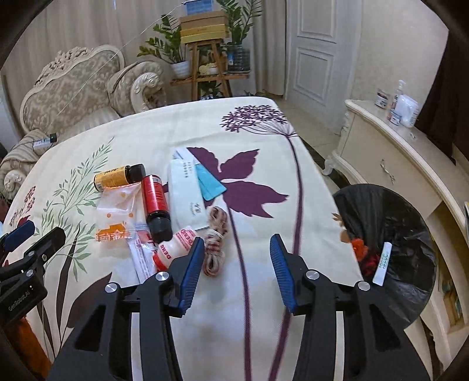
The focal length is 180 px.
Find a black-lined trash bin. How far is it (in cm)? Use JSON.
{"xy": [387, 223], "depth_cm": 28.4}
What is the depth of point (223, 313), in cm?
10.9
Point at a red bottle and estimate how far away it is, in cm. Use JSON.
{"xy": [155, 204], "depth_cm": 15.0}
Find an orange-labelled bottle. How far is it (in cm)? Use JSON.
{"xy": [119, 177], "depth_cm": 18.1}
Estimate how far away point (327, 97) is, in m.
1.321
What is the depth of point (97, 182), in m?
0.174
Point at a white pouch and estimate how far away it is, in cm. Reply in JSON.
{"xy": [188, 193], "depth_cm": 16.8}
